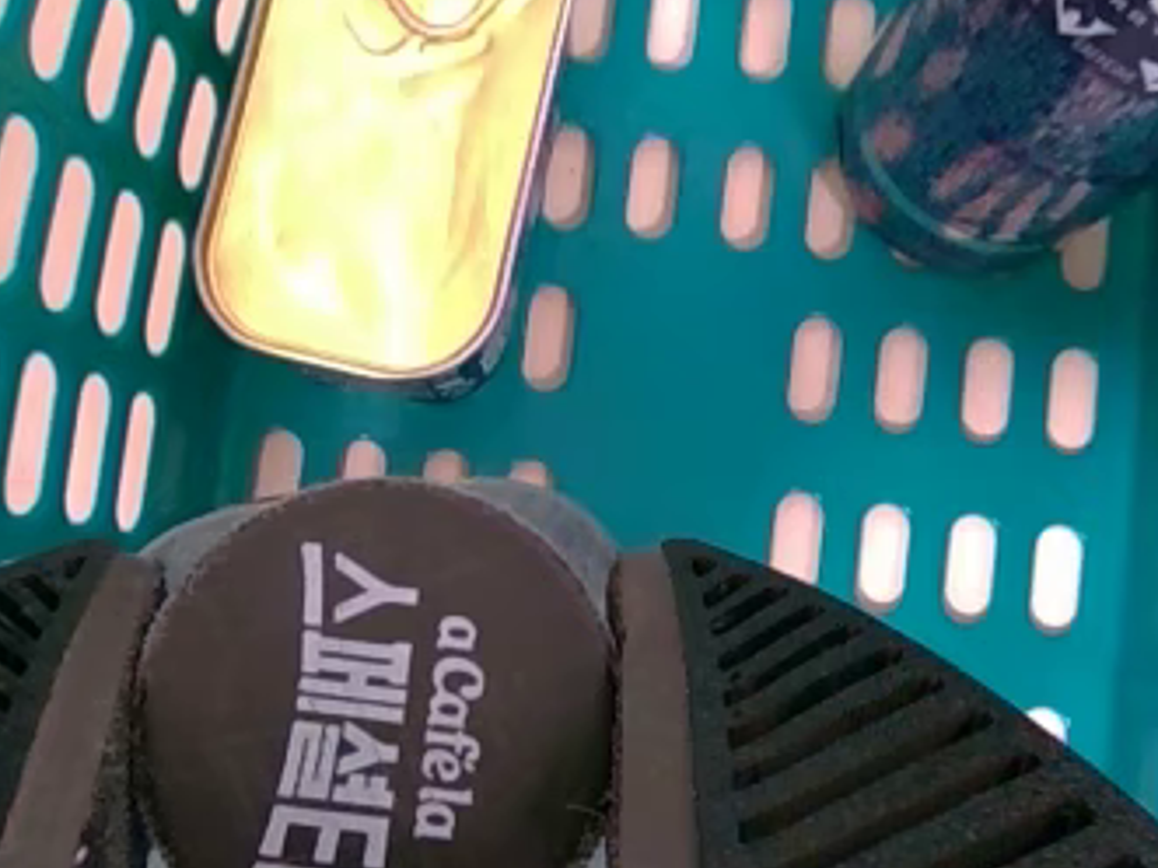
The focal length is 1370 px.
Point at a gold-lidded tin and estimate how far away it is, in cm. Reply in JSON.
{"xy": [400, 64], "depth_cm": 24.7}
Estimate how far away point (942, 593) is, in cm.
28.3
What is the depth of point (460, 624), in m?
0.11
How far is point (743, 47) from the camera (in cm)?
29.6
